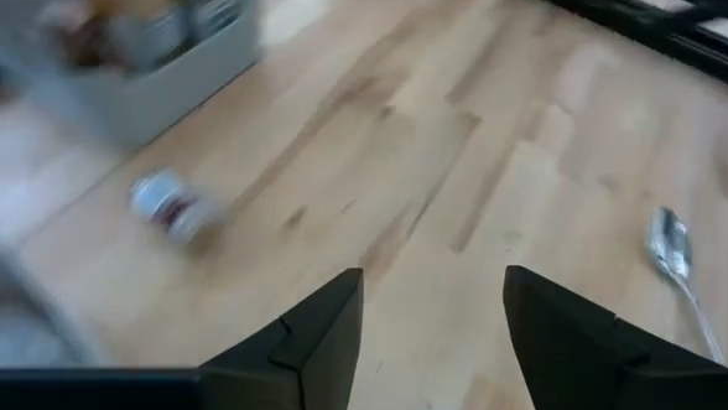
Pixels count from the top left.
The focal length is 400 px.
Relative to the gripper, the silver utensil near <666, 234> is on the right.
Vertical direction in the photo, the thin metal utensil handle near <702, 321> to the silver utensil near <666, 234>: up.
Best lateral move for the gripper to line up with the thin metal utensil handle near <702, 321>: right.
